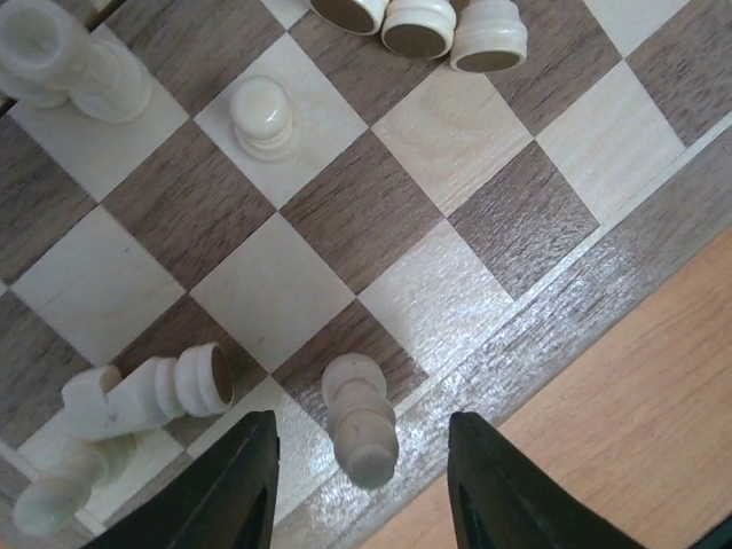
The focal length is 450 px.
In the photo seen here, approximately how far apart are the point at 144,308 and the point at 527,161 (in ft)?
0.34

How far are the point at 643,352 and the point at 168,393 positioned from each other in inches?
5.88

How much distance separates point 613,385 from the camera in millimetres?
154

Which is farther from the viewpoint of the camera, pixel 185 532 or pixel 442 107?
pixel 442 107

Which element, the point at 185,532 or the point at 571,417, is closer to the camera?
the point at 185,532

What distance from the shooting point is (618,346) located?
0.15 meters

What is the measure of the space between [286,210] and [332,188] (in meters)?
0.01

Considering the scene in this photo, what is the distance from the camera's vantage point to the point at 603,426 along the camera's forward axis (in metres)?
0.16

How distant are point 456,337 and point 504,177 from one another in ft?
0.14

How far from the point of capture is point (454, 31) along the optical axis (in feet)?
0.32

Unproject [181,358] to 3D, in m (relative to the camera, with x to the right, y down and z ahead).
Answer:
(-0.043, 0.020, 0.104)

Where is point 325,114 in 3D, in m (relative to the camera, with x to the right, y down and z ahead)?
(-0.010, -0.039, 0.109)

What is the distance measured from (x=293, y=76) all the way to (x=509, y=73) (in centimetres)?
5.4

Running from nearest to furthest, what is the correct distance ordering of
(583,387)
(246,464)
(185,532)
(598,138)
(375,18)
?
(185,532)
(246,464)
(375,18)
(598,138)
(583,387)

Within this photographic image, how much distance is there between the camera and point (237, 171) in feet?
0.36

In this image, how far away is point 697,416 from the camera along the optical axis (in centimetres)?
15.9

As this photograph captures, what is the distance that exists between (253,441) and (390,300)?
0.05 m

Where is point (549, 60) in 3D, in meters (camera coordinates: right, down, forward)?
(0.046, -0.054, 0.113)

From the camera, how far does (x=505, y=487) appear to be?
0.204 feet

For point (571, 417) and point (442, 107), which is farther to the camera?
point (571, 417)

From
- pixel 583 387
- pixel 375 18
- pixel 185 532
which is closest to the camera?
pixel 185 532

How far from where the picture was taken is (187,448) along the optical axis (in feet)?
0.39

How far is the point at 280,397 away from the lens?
11.8cm
